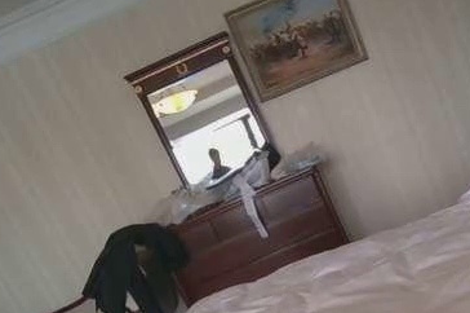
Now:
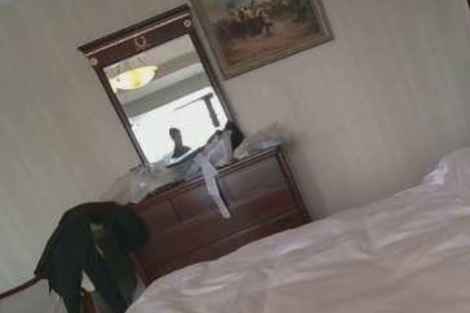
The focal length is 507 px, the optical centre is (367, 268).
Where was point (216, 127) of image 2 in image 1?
[254, 148]
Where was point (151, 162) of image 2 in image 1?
[192, 183]
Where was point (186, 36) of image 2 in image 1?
[225, 62]
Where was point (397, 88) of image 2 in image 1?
[431, 105]
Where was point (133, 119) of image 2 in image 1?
[174, 141]
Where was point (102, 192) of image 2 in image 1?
[145, 214]
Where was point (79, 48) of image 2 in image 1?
[124, 77]
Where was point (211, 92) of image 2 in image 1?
[248, 113]
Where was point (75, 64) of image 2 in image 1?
[121, 92]
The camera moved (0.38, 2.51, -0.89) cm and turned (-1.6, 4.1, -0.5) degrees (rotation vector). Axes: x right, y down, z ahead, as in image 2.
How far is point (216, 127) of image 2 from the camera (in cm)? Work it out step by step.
Match in image 1: (254, 148)
Lens distortion: small
Without the rotation = (254, 148) rotated by (1.6, -4.1, 0.5) degrees = (215, 129)
Disparity in y = 129 - 127 = 2 px, too small to triangulate
Depth by eye: about 351.4 cm
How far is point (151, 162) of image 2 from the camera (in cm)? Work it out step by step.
Match in image 1: (192, 183)
Lens distortion: small
Without the rotation = (192, 183) rotated by (1.6, -4.1, 0.5) degrees = (150, 164)
Disparity in y = 164 - 162 = 2 px, too small to triangulate
Depth by eye: about 349.0 cm
